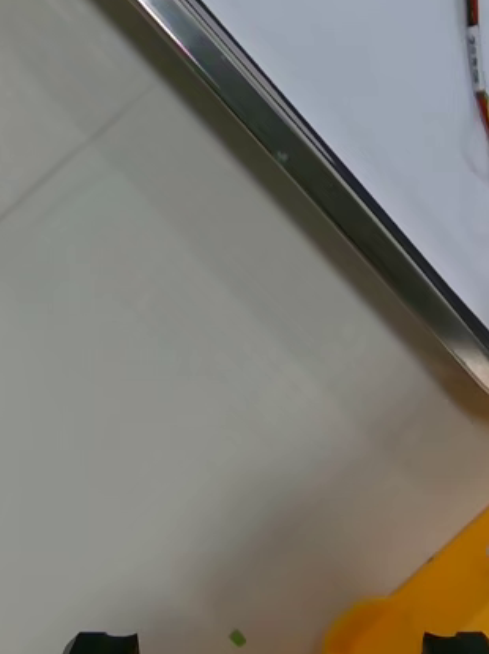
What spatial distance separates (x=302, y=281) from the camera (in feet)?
0.815

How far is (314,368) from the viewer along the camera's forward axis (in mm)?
253

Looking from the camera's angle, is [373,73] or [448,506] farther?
[448,506]

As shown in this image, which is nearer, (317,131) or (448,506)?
(317,131)

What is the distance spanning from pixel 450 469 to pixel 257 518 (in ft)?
0.284

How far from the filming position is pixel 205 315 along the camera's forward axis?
0.808 ft

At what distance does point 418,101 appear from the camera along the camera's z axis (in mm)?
244

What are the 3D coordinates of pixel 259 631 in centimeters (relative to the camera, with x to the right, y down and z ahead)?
(0.7, 13.2, 26.5)

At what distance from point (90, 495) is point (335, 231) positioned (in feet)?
0.470

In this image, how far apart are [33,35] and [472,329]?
19.9 centimetres

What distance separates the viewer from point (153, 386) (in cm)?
24.8

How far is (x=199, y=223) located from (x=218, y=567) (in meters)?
0.141

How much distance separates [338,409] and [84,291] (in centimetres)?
11.1

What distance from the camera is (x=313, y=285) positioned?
24.9 cm

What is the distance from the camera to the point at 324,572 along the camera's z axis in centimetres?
26.4

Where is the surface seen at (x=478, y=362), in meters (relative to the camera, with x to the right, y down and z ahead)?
(0.091, 0.014, 0.235)

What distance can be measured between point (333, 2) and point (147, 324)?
0.141m

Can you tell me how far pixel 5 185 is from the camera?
0.768ft

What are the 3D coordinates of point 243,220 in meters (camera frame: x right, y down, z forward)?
(0.000, -0.041, 0.244)

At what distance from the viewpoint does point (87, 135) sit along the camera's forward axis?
235 millimetres
